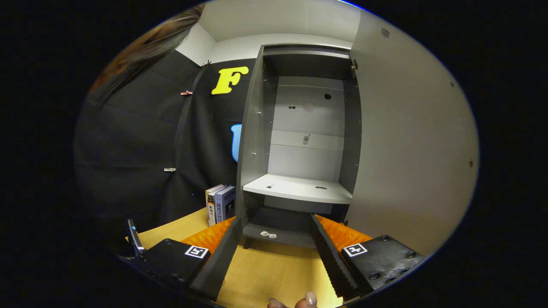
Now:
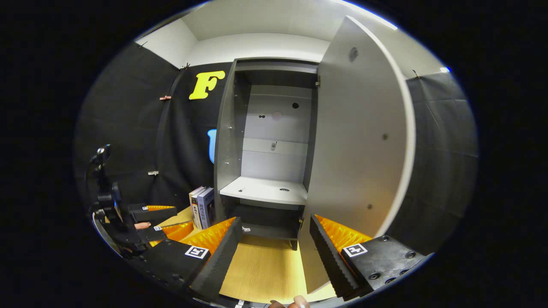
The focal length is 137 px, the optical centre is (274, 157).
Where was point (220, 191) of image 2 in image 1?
[243, 187]
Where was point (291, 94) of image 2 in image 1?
[322, 85]
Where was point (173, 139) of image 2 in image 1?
[193, 135]
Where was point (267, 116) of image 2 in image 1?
[297, 107]
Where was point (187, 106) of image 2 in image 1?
[209, 101]
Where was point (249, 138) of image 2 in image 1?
[278, 131]
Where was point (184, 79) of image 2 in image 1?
[206, 75]
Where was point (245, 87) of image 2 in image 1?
[272, 77]
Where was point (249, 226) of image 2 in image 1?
[273, 231]
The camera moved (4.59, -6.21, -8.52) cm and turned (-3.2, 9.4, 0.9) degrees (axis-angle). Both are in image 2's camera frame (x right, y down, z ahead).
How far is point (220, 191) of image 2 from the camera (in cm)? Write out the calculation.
Same point in image 1: (243, 187)
Lens distortion: too large to triangulate
Estimated depth ≈ 47.7 cm
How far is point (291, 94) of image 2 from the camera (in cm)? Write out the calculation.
Same point in image 1: (322, 85)
Lens distortion: too large to triangulate
Estimated depth ≈ 67.6 cm
